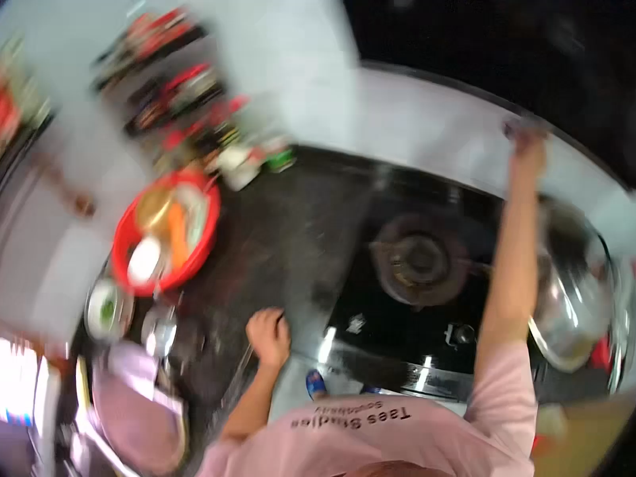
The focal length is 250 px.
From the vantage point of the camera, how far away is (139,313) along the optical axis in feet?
1.888

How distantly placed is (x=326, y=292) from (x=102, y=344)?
67.0cm

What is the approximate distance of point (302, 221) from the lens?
2.283 feet

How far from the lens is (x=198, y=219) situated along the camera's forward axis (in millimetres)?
646

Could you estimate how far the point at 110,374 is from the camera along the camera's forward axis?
459 millimetres

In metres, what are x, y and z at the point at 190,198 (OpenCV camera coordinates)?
(-0.378, -0.119, 0.655)

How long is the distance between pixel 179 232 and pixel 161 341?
0.302m

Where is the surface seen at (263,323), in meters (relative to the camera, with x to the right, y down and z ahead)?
(-0.122, 0.193, 0.524)

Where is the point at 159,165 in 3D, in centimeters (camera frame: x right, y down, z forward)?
(-51.1, -23.8, 65.0)

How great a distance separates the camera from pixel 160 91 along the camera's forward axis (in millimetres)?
488

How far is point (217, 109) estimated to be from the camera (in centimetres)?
61.1

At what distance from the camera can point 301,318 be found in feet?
1.739

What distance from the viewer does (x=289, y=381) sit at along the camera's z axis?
113.4 cm

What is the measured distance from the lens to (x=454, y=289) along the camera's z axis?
515 mm
